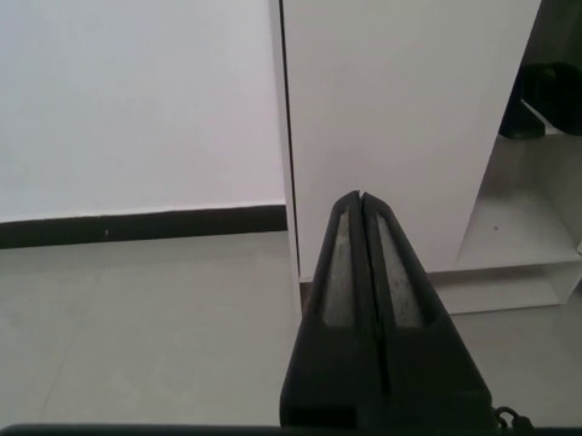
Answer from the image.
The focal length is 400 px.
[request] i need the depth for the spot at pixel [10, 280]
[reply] Looking through the camera, the spot at pixel [10, 280] is about 76.5cm away.
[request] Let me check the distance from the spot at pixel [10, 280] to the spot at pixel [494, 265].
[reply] The distance of the spot at pixel [10, 280] from the spot at pixel [494, 265] is about 83.3cm.
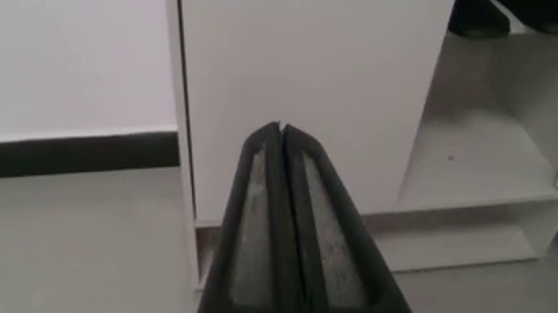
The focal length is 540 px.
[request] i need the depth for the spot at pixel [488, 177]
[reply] Looking through the camera, the spot at pixel [488, 177] is about 66.6cm away.
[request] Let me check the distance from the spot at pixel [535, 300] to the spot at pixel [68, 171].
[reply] The distance of the spot at pixel [535, 300] from the spot at pixel [68, 171] is about 66.3cm.
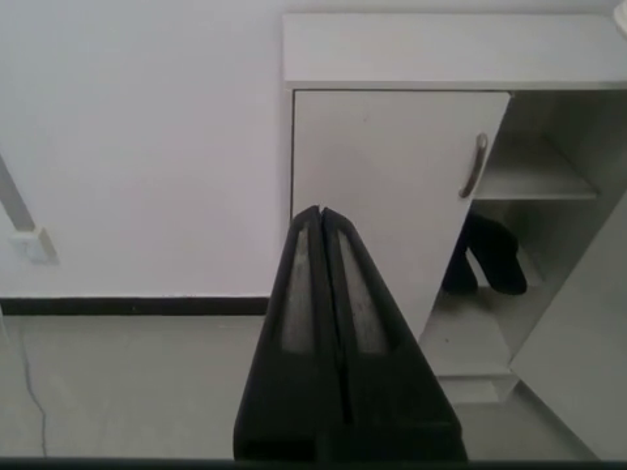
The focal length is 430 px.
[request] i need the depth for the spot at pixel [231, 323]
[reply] Looking through the camera, the spot at pixel [231, 323] is about 101.9cm away.
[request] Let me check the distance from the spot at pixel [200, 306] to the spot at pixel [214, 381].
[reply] The distance of the spot at pixel [200, 306] from the spot at pixel [214, 381] is about 18.3cm.
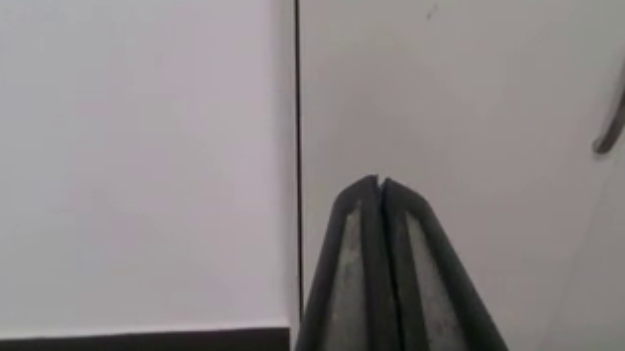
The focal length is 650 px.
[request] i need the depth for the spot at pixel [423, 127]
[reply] Looking through the camera, the spot at pixel [423, 127] is about 41.5cm away.
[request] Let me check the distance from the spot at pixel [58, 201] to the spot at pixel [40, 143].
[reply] The distance of the spot at pixel [58, 201] from the spot at pixel [40, 143] is about 8.0cm.
